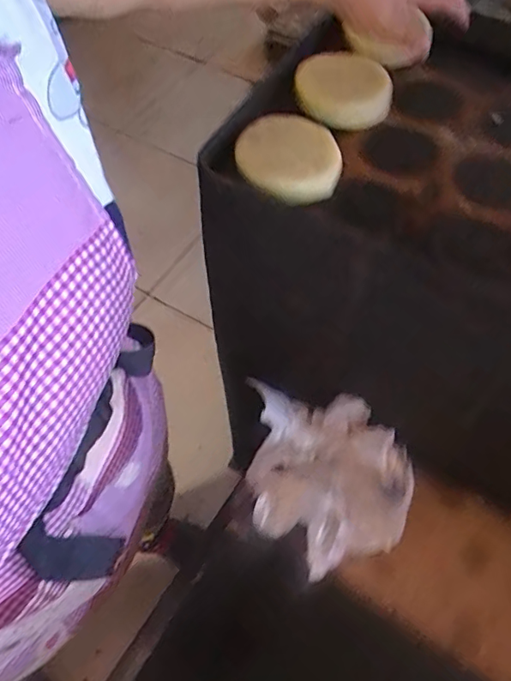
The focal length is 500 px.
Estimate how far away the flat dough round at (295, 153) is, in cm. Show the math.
Edge pixels: (234, 158), (342, 158)
Actual span ≈ 9.8 cm
Apparent span = 342 − 234 = 108 px
Distance from the camera = focal length × actual span ÷ apparent span = 500 × 9.8 ÷ 108 = 45.4 cm
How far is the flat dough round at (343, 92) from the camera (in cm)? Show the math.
Edge pixels: (294, 91), (393, 91)
Actual span ≈ 10.1 cm
Apparent span = 393 − 294 = 99 px
Distance from the camera = focal length × actual span ÷ apparent span = 500 × 10.1 ÷ 99 = 51.0 cm
